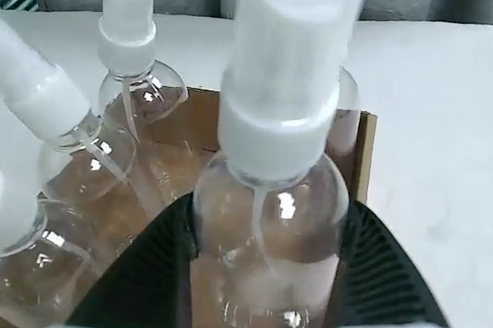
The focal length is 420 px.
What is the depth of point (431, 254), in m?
0.23
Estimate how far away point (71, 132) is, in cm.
15.1
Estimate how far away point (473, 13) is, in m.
0.37
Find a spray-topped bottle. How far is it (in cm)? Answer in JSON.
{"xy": [142, 91], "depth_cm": 18.1}
